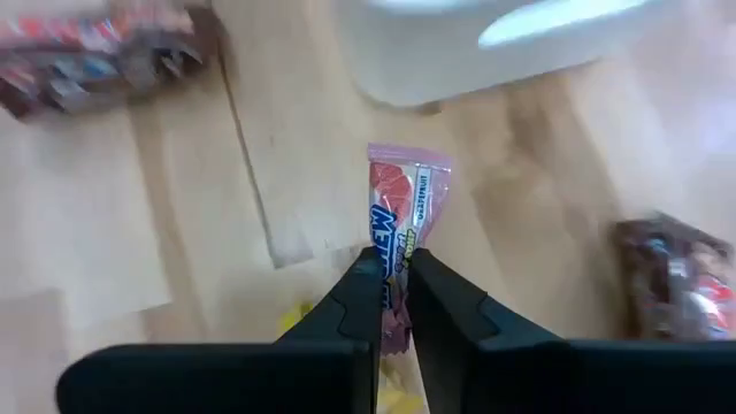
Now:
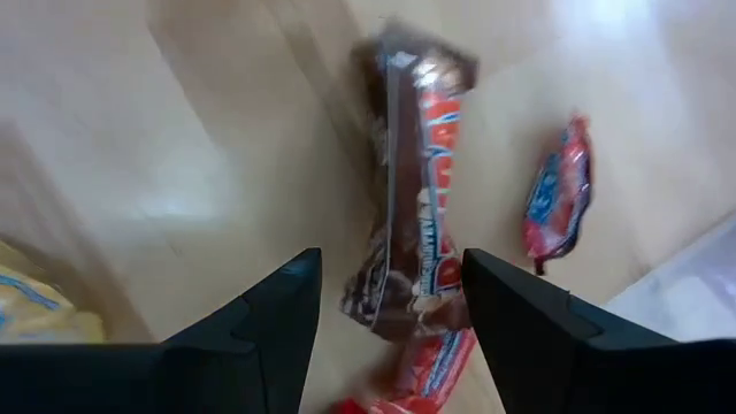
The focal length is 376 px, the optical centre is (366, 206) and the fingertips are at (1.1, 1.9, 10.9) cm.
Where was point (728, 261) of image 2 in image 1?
out of view
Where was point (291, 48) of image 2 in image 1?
[565, 217]
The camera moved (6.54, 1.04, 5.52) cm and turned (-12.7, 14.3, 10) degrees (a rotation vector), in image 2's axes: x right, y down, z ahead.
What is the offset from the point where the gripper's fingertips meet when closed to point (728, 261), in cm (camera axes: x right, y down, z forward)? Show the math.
Match in image 1: out of view, so can't triangulate
Depth by eye ~ 15.4 cm
Right of the camera ~ 15.1 cm
Down from the camera ~ 2.3 cm
From the fingertips = (right, down, depth) - fingertips = (15.1, 2.3, 15.4) - (1.1, 1.9, 10.9) = (14.0, 0.4, 4.5) cm
Between the fingers? no
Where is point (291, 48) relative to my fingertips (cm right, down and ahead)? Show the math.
Match in image 1: (565, 217)
Lens distortion: small
With the camera's turn undone = (565, 217) rotated by (12.7, -14.3, -10) degrees = (453, 111)
Disparity in x = 453 - 291 = 162 px
Pixels from centre = 453 - 366 = 87 px
Depth = (focal length * move right - pixels from centre * move ahead) / disparity = (376 * 6.54 - 87 * 5.52) / 162 = (2459.04 - 480.24) / 162 = 1978.8 / 162 = 12.2 cm
Right of the camera = (x - centre x) * depth / focal length = (291 - 366) * 12.2 / 376 = -2.4 cm
Down from the camera = (y - centre y) * depth / focal length = (48 - 206) * 12.2 / 376 = -5.1 cm
From the fingertips = (right, down, depth) - fingertips = (-2.4, -5.1, 12.2) - (1.1, 1.9, 10.9) = (-3.5, -7.0, 1.3) cm
Between the fingers? no
